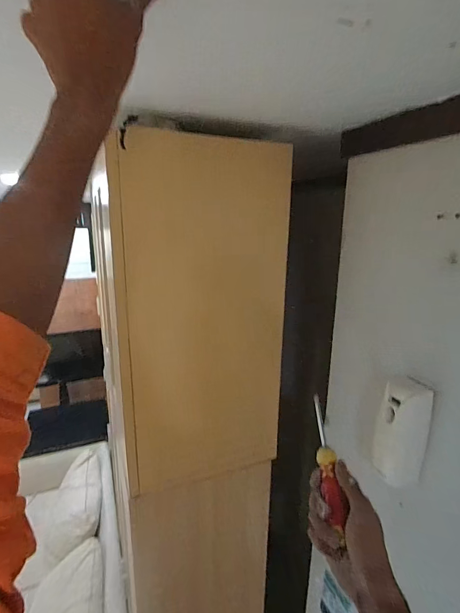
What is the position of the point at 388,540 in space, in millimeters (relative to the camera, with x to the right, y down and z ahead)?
(375, 555, 809)

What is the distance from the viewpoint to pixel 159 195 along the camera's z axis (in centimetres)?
75.9

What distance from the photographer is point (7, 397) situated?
9.34 inches

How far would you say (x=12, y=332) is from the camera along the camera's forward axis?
243mm

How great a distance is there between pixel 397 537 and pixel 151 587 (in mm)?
715

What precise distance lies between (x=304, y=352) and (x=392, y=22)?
774 millimetres

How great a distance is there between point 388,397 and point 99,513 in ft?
7.811

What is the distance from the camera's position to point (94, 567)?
2089 millimetres

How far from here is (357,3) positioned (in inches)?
24.54

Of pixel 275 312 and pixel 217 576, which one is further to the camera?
pixel 217 576

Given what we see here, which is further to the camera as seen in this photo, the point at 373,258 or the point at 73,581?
the point at 73,581

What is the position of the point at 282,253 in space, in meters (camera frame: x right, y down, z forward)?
(0.136, -0.136, 0.879)

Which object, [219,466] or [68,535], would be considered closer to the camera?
[219,466]

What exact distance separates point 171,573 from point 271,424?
21.33 inches

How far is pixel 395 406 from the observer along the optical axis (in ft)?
2.299

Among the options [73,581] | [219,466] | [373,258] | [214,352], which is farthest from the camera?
[73,581]

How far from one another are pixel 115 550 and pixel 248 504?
4.888ft

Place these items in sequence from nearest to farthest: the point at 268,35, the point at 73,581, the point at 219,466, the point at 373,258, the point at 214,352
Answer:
the point at 268,35, the point at 373,258, the point at 214,352, the point at 219,466, the point at 73,581

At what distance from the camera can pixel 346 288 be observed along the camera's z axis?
0.931 metres

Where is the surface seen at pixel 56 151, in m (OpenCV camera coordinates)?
(-0.145, -0.131, 0.286)

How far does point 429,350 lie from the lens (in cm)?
73.3

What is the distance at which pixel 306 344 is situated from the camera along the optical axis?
102.2 centimetres

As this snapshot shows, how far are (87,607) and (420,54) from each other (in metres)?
2.627
